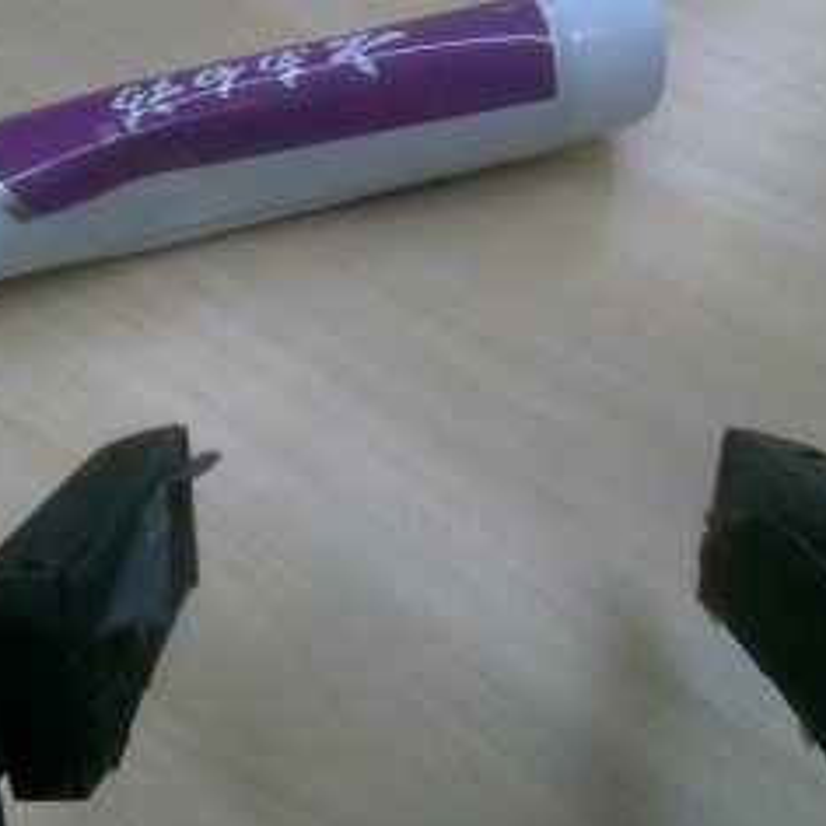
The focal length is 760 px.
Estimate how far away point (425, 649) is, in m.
0.122
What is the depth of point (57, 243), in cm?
14.1
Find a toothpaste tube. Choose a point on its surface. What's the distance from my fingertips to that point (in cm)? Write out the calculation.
Where the fingertips would meet: pixel (440, 464), depth ≈ 11.2 cm
Toothpaste tube: pixel (194, 152), depth ≈ 13.6 cm
Ahead = object depth - fingertip depth = 13.6 - 11.2 = 2.4 cm
Right of the fingertips ≈ -4.2 cm
Down from the fingertips ≈ -5.4 cm
Distance = sqrt(ahead^2 + right^2 + down^2) = sqrt(2.4^2 + (-4.2)^2 + (-5.4)^2) = 7.2 cm
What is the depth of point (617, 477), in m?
0.134
